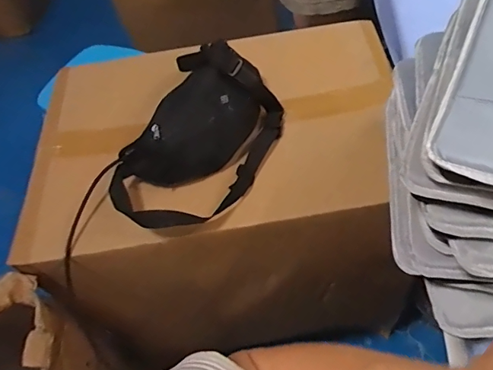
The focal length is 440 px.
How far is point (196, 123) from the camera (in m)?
0.577
